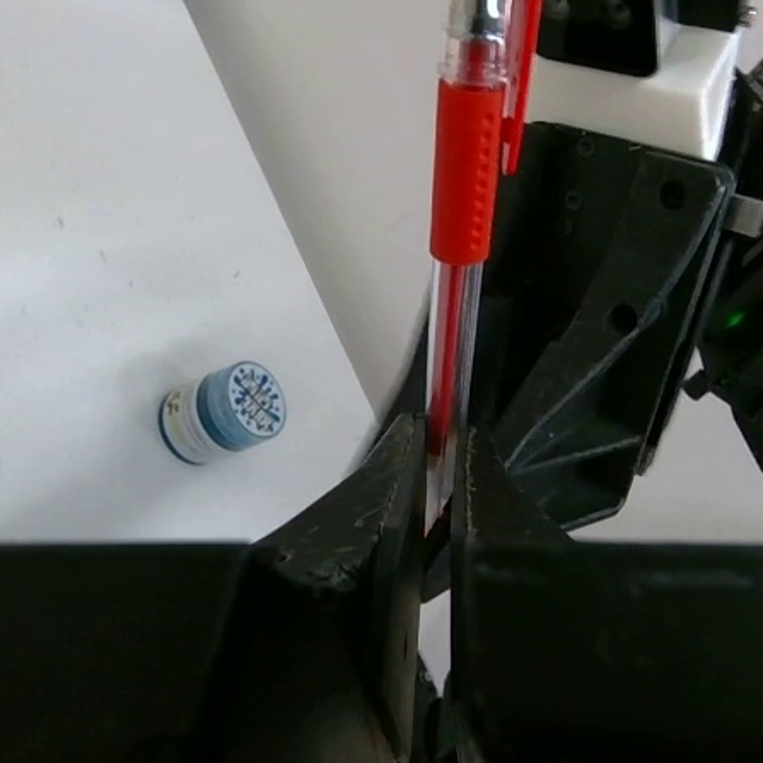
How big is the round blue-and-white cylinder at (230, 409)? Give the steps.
Actual span ≈ 9.4 cm
Edge pixels: (162, 437), (281, 390)
Span in the image = √((281 − 162)² + (437 − 390)²) = 128 px
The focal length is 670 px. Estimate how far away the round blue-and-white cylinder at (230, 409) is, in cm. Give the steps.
Depth = focal length × actual span / span in the image = 670 × 9.4 / 128 = 49.2 cm
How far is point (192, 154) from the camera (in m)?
0.649
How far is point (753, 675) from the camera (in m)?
0.030
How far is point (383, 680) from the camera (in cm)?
6.8
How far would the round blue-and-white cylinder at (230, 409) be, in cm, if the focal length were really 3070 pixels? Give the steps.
Depth = focal length × actual span / span in the image = 3070 × 9.4 / 128 = 225.5 cm
